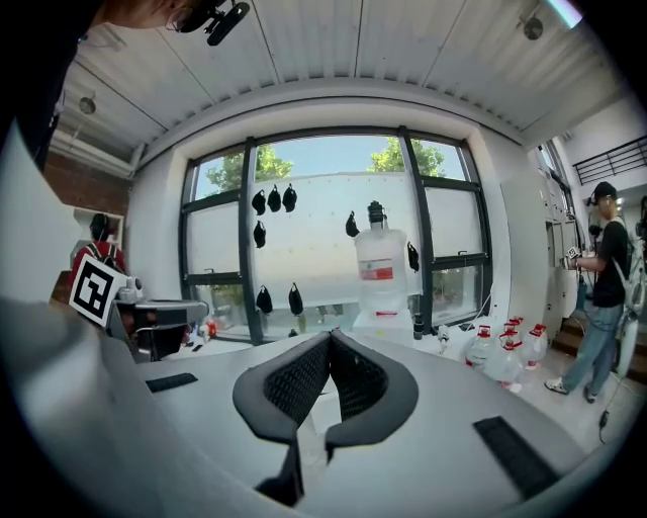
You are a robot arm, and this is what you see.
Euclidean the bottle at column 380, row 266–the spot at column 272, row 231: 3.6 ft
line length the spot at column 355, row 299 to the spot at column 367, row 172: 4.1 ft
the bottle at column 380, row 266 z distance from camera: 2.3 ft
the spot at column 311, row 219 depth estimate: 4.6 ft
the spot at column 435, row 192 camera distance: 4.4 ft
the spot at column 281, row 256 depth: 4.6 ft
